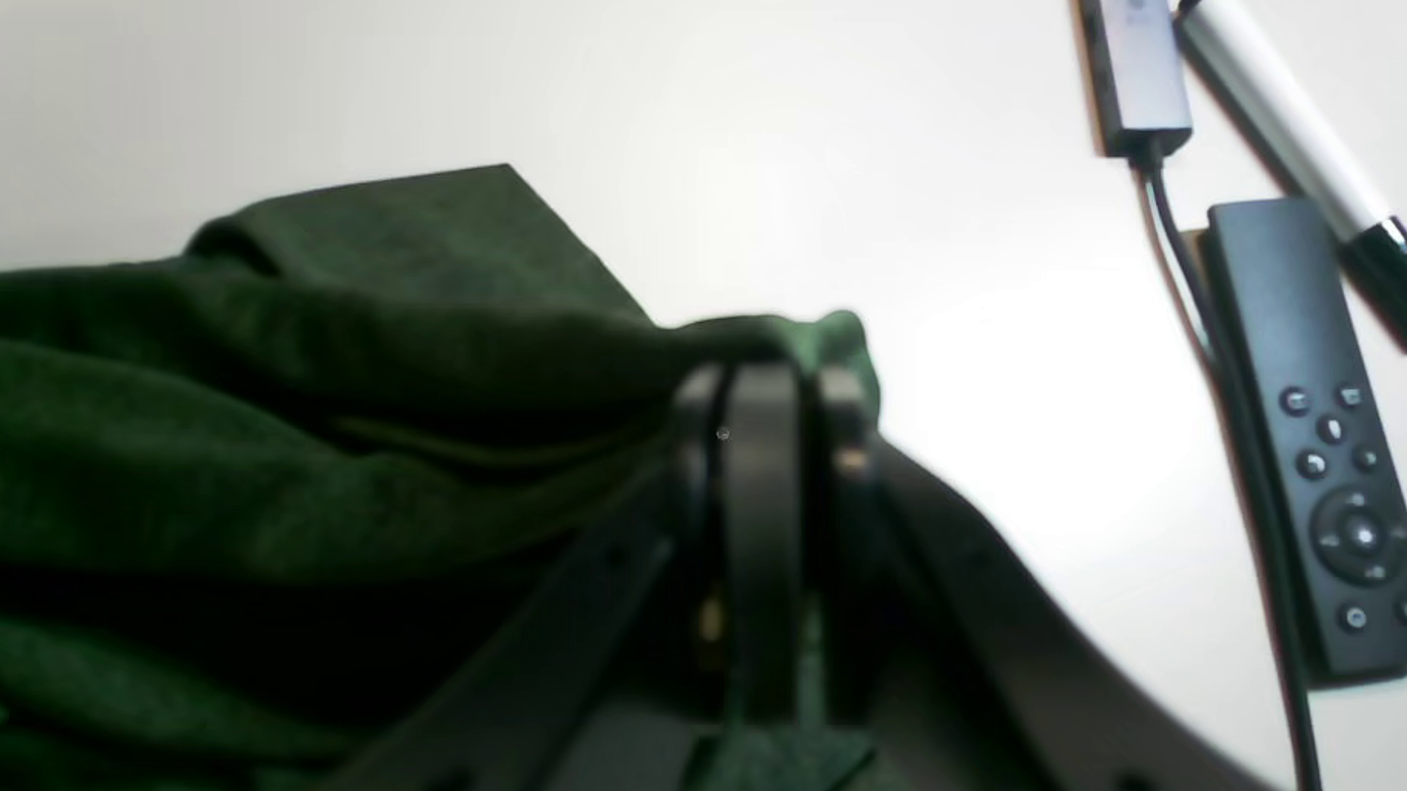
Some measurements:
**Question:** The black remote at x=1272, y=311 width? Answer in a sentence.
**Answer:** The width of the black remote at x=1272, y=311 is 4.2 centimetres.

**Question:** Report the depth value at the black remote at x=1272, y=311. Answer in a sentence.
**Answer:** The black remote at x=1272, y=311 is at a depth of 26.9 centimetres.

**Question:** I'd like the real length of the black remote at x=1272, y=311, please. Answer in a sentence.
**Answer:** A ruler laid along the black remote at x=1272, y=311 would read about 15.4 centimetres.

